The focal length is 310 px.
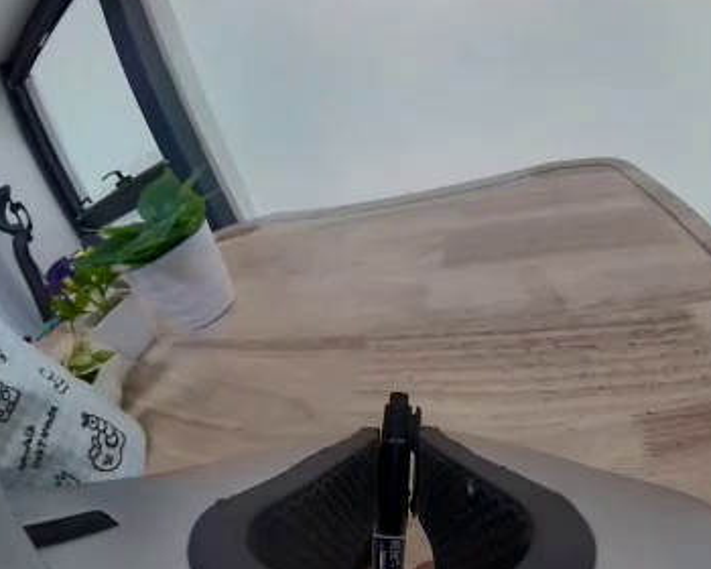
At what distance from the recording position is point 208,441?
21.3cm

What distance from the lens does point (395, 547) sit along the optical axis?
0.093 meters

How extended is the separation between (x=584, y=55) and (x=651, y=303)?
2.383 feet

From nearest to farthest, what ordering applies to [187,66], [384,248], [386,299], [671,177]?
[386,299] < [384,248] < [671,177] < [187,66]

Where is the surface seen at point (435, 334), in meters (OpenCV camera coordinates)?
(0.059, 0.037, 0.219)

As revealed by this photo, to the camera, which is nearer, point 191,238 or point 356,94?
point 191,238

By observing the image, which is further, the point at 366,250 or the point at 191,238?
the point at 366,250

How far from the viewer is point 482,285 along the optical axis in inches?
9.48

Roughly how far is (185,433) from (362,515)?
202 mm

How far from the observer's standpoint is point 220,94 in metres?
0.822

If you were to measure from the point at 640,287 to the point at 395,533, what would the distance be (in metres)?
0.231

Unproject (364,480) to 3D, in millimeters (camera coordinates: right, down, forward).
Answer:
(2, 65, 92)

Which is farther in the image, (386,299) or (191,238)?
(191,238)

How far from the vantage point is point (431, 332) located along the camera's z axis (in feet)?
0.727

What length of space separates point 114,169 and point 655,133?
187.3 centimetres

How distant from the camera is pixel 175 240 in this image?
0.290 meters

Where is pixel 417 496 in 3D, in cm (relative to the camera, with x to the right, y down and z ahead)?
(2.1, 7.8, 9.7)

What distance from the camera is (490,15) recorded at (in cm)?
52.0

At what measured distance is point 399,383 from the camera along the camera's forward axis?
19.8 cm

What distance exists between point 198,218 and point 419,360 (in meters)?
0.262

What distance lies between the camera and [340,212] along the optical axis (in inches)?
19.30

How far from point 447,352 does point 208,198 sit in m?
0.976

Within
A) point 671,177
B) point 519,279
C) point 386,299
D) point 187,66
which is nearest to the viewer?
point 519,279
